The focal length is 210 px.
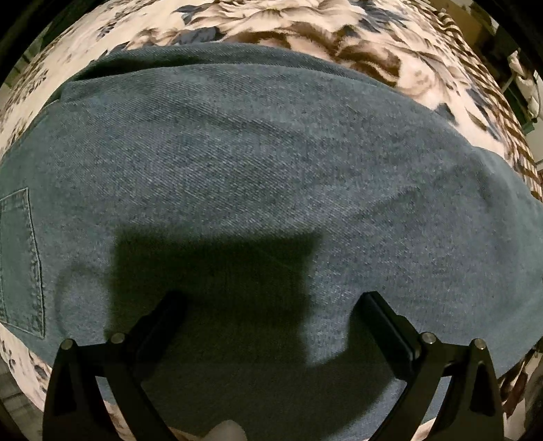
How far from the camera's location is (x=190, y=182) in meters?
0.074

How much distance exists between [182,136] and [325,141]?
0.183 ft

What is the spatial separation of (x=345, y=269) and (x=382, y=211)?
0.031 m

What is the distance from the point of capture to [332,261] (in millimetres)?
85

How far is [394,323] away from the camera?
0.068 m

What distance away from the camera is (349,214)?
0.083m

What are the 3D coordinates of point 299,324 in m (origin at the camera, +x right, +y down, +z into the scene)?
(0.012, 0.046, 0.085)

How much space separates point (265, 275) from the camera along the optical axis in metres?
0.083

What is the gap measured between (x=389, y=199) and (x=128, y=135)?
11.9 cm

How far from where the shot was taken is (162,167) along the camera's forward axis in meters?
0.073

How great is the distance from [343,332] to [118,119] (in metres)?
0.146

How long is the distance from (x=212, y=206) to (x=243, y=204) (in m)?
0.011

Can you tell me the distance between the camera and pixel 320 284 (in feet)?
0.282

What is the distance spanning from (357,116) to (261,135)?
44 mm

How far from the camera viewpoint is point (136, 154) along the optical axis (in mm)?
71

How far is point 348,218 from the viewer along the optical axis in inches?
3.28

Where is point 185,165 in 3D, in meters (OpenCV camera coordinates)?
(-0.032, -0.021, 0.073)

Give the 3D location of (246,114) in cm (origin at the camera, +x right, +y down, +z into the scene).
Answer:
(-1.0, -4.1, 7.4)
